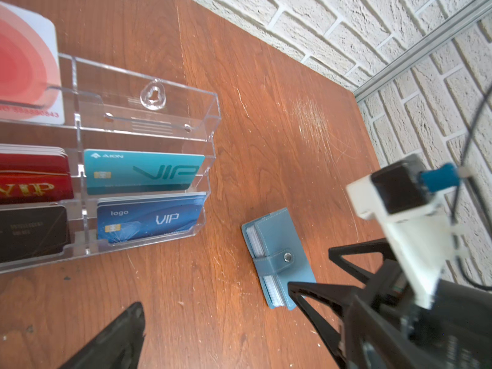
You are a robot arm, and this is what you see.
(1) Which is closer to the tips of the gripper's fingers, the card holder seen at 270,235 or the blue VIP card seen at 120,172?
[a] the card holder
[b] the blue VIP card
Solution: b
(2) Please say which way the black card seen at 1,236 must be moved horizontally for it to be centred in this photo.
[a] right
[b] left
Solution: a
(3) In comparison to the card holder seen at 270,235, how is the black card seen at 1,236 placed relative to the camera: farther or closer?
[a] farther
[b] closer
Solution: b
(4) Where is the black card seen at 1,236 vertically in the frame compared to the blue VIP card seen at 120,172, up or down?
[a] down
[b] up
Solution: a
